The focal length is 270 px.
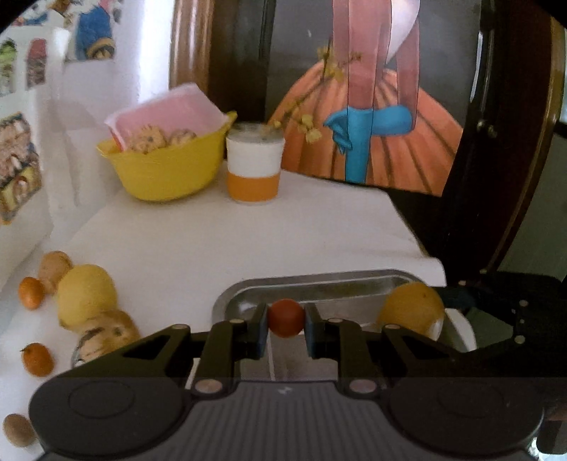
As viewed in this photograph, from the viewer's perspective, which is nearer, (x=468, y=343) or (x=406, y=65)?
(x=468, y=343)

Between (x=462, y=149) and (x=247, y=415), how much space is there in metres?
0.91

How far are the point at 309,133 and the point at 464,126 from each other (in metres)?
0.67

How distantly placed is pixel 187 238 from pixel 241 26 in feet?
1.89

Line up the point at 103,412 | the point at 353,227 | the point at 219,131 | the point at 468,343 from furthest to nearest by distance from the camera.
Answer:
the point at 353,227
the point at 219,131
the point at 468,343
the point at 103,412

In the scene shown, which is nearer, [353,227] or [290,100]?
[353,227]

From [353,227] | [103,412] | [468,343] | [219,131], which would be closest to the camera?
[103,412]

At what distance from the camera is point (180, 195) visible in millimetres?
351

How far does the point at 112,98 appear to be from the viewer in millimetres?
314

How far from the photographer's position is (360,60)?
1.746 feet

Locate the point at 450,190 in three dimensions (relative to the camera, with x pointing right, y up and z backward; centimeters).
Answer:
(56.1, 18.8, -74.6)

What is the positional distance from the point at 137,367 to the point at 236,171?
31.9 cm

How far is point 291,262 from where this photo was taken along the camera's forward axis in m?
0.28

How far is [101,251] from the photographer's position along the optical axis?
0.26 m

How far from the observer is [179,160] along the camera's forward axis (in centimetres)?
30.1

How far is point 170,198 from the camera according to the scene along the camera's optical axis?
34.7 cm

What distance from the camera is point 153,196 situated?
1.105 ft

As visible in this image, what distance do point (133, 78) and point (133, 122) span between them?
17.4cm

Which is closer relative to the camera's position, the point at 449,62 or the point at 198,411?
the point at 198,411

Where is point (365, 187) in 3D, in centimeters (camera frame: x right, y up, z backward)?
(24.2, 17.6, -74.7)

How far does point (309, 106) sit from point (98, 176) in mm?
525

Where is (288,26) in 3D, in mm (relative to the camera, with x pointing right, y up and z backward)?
(9, 544, -482)

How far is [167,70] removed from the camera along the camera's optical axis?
0.37 metres
